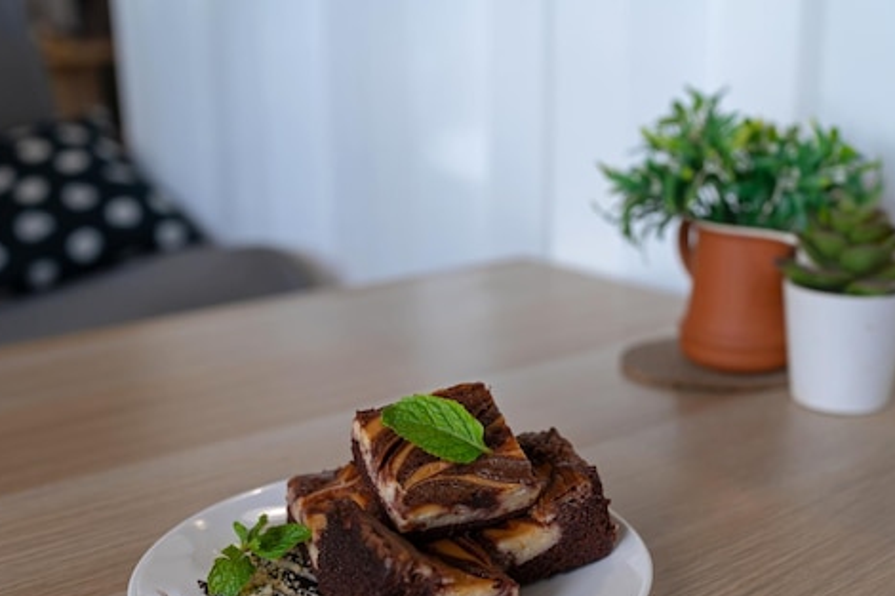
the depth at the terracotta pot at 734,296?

38.5 in

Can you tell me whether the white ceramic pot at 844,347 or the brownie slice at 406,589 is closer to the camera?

the brownie slice

